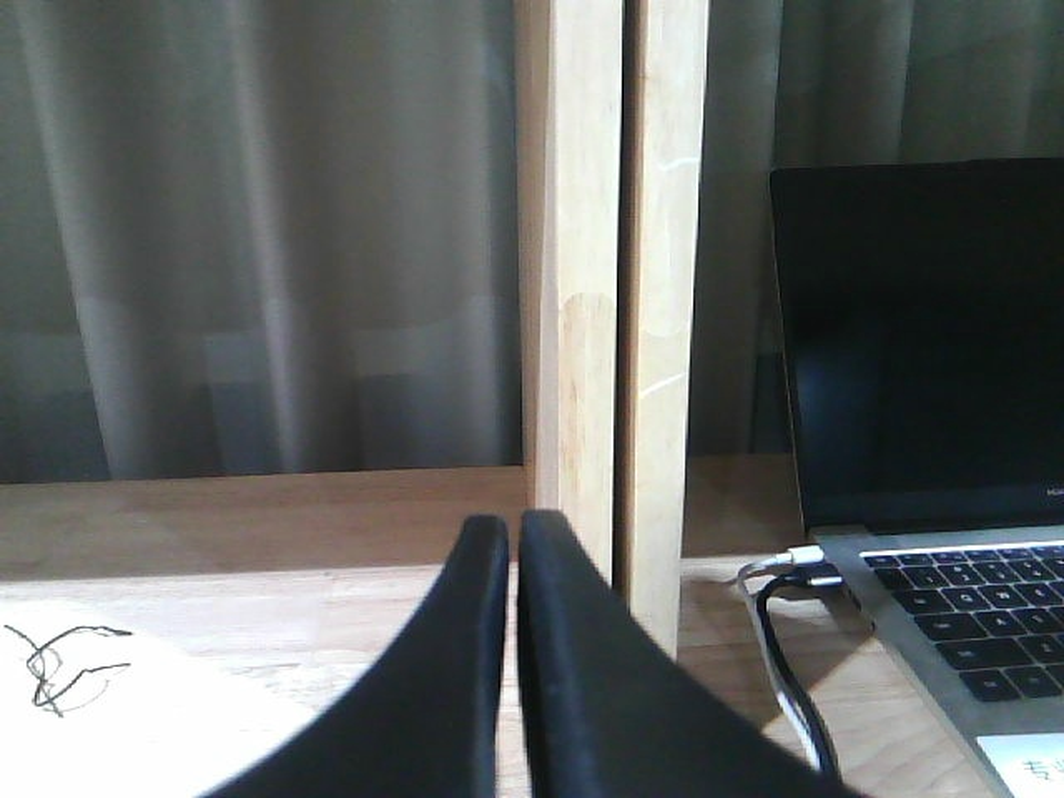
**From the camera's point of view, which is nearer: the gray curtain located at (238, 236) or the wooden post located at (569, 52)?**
The wooden post

